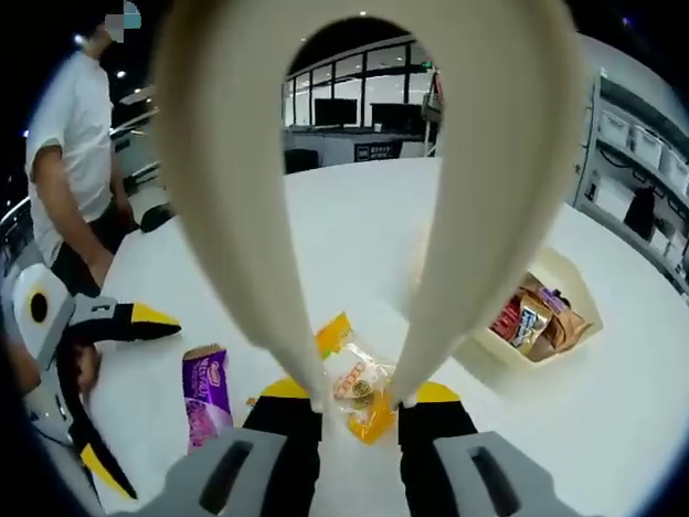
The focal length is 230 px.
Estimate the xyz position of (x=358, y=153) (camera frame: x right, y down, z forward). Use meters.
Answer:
(0.114, -0.940, 1.926)

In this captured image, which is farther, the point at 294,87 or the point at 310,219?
the point at 294,87

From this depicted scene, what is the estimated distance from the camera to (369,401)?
11.2 centimetres

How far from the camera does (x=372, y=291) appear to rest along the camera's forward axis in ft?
0.674

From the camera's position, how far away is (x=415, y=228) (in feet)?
1.003

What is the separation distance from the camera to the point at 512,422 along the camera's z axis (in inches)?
3.63

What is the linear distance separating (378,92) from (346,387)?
164.52 inches

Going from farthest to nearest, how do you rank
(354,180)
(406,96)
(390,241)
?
(406,96), (354,180), (390,241)

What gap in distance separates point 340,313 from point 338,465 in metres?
0.117

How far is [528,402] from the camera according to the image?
0.100m

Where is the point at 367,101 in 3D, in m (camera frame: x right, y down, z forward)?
(0.355, -2.748, 3.379)

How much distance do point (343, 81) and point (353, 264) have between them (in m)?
4.786

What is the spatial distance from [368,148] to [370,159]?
0.110 m

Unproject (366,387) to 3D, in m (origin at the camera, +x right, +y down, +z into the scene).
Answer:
(0.012, 0.073, 0.118)

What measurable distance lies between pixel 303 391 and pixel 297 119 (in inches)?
237.03

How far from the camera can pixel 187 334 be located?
0.162m

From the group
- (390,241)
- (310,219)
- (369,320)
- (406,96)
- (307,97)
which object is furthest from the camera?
(307,97)

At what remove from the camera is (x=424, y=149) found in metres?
2.216

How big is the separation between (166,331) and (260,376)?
0.101 meters

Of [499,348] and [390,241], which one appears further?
[390,241]

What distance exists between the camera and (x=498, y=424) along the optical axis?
0.094 metres

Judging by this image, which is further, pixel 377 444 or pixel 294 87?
pixel 294 87

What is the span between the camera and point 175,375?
0.128 metres
